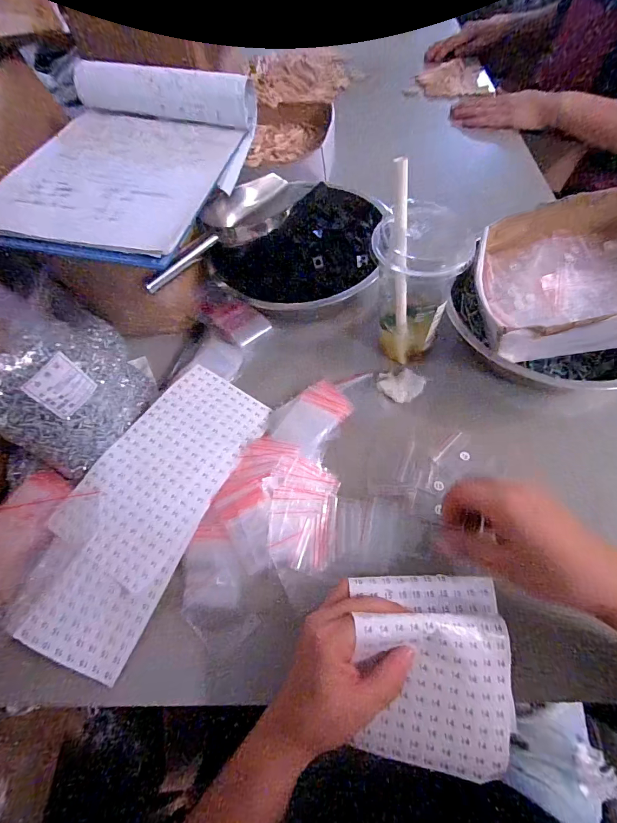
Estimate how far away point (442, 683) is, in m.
0.26
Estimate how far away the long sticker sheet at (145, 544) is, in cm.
39.6
